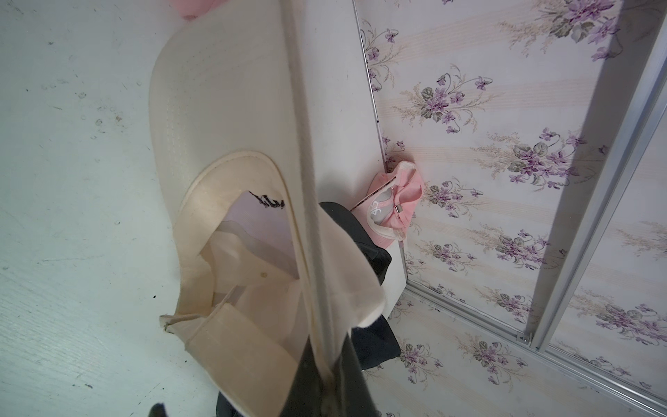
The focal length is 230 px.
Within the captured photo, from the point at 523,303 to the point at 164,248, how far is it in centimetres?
84.8

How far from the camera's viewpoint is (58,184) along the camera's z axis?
20.9 centimetres

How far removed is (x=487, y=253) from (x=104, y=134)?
2.558 ft

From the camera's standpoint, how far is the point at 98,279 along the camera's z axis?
0.24 m

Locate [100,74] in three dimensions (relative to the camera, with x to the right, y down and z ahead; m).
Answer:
(-0.209, -0.112, 0.213)

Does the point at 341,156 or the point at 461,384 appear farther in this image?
the point at 461,384

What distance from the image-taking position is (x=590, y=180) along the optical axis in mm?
396

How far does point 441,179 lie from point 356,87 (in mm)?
300

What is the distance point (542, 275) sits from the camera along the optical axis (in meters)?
0.56

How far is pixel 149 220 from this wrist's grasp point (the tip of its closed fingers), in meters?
0.26

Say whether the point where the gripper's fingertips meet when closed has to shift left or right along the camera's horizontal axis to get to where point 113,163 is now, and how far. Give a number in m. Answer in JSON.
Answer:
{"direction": "left", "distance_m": 0.214}

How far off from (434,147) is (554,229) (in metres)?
0.29

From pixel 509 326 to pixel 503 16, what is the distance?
0.79 m

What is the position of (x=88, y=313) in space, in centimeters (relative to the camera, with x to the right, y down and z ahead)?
(-24.8, 10.4, 24.0)

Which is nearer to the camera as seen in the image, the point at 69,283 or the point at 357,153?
the point at 69,283

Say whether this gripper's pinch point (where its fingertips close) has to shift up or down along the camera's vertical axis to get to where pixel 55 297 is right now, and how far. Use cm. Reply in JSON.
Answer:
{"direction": "down", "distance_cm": 3.1}

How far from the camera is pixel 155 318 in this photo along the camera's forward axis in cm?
28.6

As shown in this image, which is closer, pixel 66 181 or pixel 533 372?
pixel 66 181

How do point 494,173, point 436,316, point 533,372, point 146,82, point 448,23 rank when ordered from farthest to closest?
1. point 436,316
2. point 533,372
3. point 494,173
4. point 448,23
5. point 146,82

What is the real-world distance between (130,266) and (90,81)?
174 mm

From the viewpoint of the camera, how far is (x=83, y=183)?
0.721 feet

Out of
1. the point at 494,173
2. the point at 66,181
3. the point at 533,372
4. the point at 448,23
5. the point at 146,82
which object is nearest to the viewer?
the point at 66,181

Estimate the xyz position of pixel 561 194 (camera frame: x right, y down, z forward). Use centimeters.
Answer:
(43.5, -2.0, 43.7)

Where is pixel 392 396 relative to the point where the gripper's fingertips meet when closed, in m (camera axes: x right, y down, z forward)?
(0.196, 0.506, 0.632)

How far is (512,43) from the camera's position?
0.35 meters

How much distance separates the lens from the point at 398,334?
2.776 feet

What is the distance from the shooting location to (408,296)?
927 millimetres
